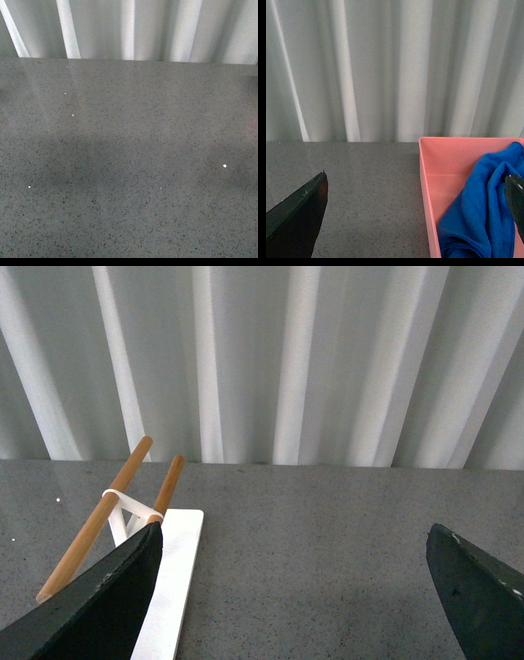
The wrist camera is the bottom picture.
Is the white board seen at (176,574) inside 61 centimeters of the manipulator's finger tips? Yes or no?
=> yes
